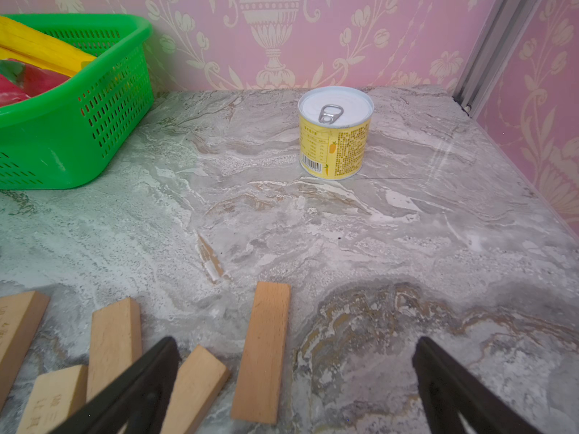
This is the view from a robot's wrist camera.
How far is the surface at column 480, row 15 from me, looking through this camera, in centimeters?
34 cm.
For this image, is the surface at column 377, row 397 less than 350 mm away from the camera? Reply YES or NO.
YES.
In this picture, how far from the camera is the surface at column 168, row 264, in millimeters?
207 mm.
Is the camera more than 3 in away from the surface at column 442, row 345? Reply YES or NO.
YES.
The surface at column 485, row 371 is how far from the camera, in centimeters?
15 cm.
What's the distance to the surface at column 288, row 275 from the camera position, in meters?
0.20 m.
